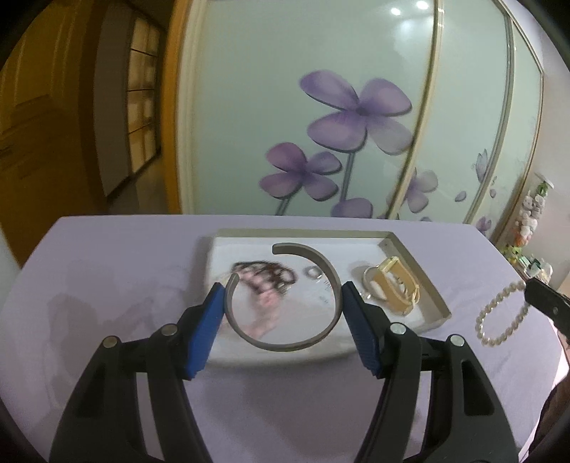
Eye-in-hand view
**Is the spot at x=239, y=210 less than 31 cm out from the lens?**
Nope

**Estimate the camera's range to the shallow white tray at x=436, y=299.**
24.1 cm

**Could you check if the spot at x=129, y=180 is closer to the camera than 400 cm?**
Yep

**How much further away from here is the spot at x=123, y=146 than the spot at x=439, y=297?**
146.4 cm

